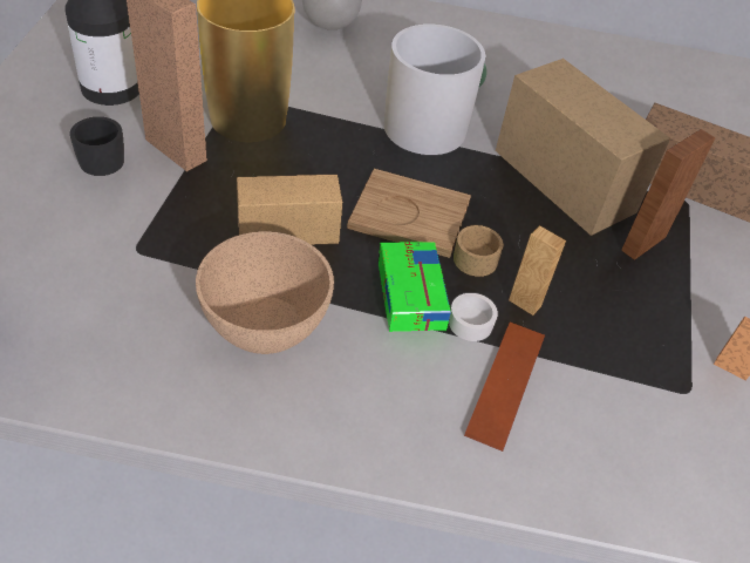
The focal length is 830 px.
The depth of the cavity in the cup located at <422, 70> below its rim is 8.7 centimeters.
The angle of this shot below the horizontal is 48°.
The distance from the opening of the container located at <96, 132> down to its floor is 2.6 centimeters.
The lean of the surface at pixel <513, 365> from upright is 90°.
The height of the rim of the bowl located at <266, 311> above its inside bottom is 5.0 centimeters.
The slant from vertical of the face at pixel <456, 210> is 89°.
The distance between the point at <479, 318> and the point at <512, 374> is 5.8 centimeters.
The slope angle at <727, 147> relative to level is 0°.
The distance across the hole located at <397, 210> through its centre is 3.8 centimeters.
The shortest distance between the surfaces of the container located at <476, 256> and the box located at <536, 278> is 2.8 centimeters.
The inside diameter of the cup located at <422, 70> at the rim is 7.9 centimeters.
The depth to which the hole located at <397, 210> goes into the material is 0.3 centimeters.
